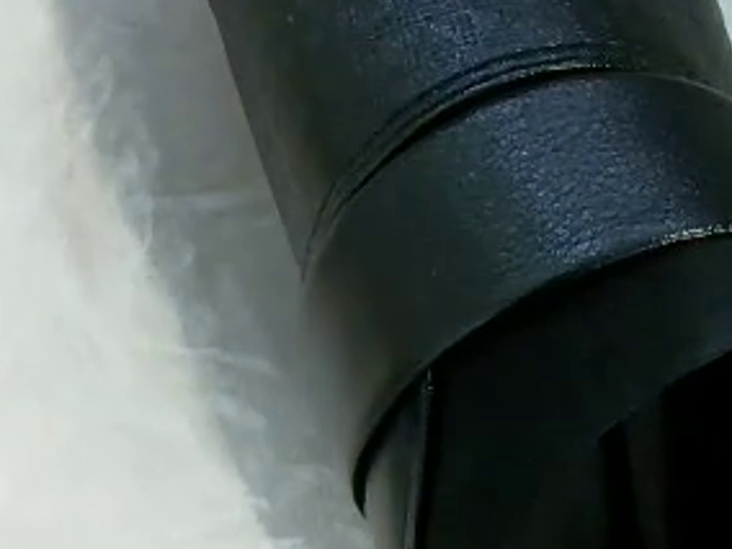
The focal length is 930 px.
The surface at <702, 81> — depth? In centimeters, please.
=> About 10.9 centimeters
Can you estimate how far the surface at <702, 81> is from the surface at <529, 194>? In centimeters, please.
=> About 3.1 centimeters
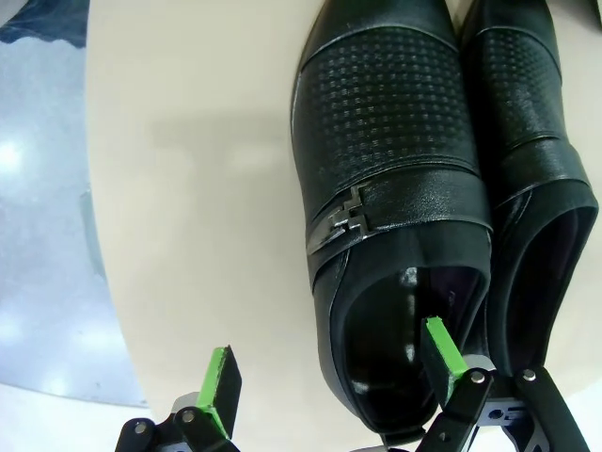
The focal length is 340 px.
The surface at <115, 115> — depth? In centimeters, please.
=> About 17.4 centimeters
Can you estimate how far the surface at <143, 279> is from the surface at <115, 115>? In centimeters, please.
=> About 10.9 centimeters
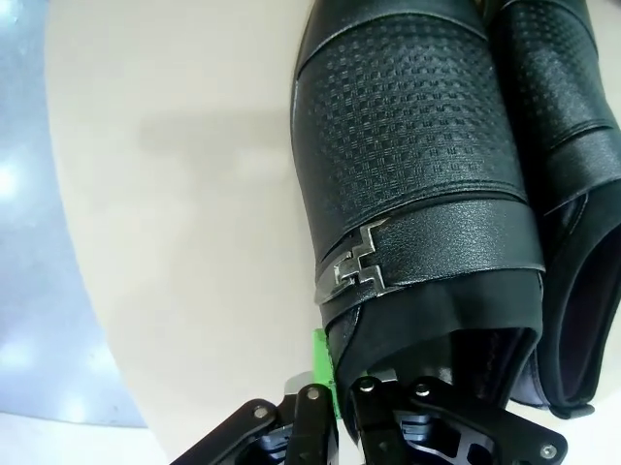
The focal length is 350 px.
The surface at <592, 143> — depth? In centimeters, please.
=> About 10.4 centimeters
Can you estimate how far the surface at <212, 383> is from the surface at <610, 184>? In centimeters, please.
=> About 23.7 centimeters
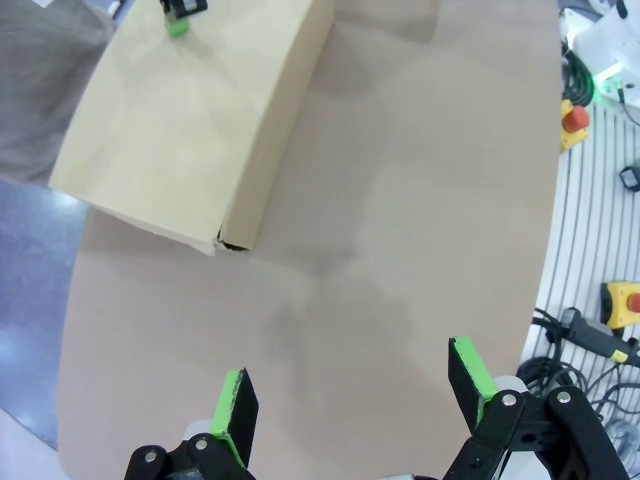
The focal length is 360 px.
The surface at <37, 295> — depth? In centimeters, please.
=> About 129.1 centimeters
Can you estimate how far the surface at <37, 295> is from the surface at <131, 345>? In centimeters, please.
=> About 140.5 centimeters
